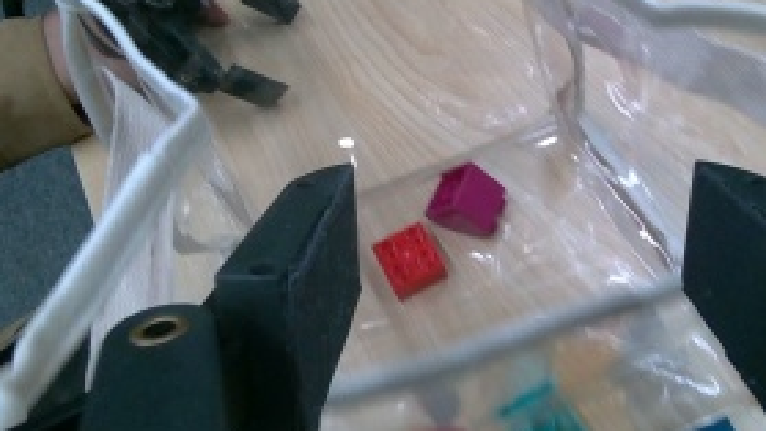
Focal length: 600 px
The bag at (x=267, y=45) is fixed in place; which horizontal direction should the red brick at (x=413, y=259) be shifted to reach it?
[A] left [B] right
[A] left
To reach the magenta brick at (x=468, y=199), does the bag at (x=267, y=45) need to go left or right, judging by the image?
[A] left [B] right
[B] right
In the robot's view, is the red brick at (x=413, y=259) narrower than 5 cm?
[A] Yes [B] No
[A] Yes
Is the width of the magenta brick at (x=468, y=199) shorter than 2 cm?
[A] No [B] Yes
[A] No
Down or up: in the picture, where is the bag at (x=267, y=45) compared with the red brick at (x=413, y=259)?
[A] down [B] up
[B] up
